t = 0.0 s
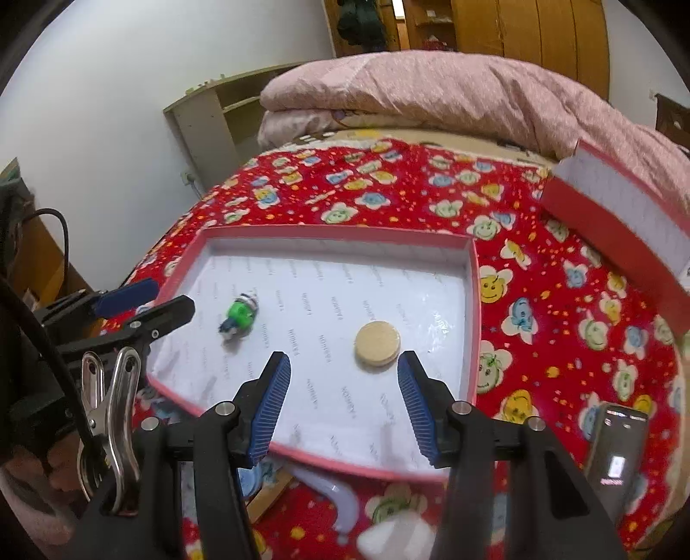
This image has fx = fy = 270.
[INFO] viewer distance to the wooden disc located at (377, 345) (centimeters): 17.6
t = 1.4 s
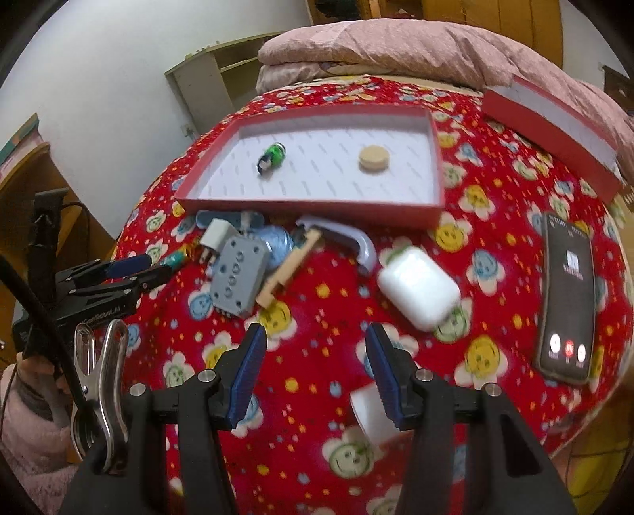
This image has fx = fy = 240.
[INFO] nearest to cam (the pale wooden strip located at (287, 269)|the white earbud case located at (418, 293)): white earbud case
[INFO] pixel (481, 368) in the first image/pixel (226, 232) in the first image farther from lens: pixel (226, 232) in the first image
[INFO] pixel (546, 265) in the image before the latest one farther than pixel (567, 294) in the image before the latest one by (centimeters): 2.9
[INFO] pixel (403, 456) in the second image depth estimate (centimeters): 11.2
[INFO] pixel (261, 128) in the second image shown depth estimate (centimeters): 31.9
